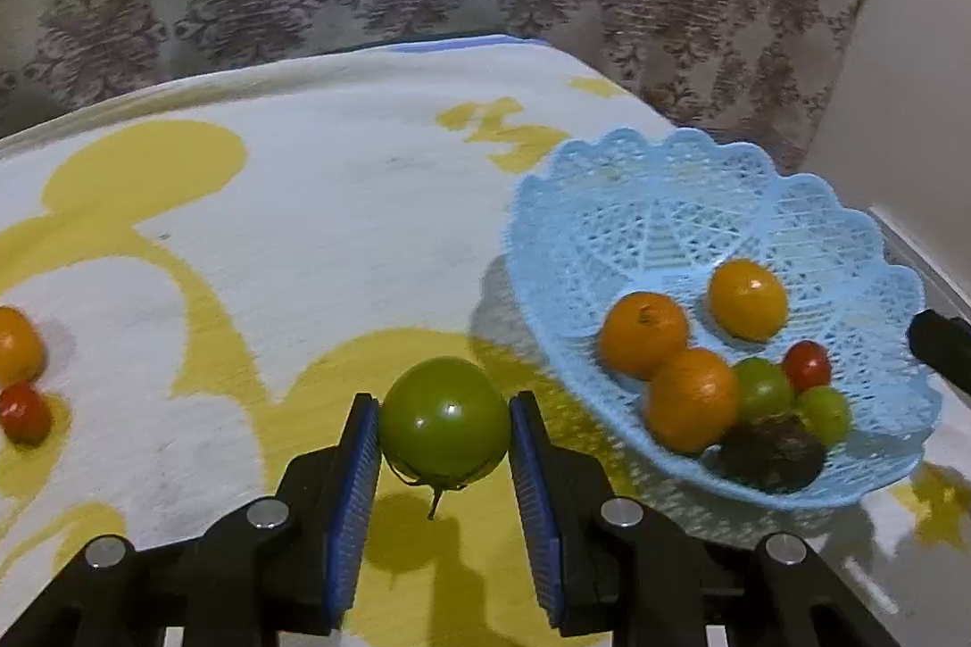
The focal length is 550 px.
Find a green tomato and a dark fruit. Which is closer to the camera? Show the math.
Green tomato: pixel (444, 426), depth ≈ 11.0 cm
Dark fruit: pixel (771, 452), depth ≈ 15.6 cm
Comparison: 11.0 < 15.6
Closer: green tomato
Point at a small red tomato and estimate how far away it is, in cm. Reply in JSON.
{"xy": [23, 412], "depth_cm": 17.8}
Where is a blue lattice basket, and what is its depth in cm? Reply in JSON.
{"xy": [682, 145], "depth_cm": 28.1}
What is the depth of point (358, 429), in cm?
10.6
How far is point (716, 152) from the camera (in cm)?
27.9
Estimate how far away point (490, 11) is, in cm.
54.9
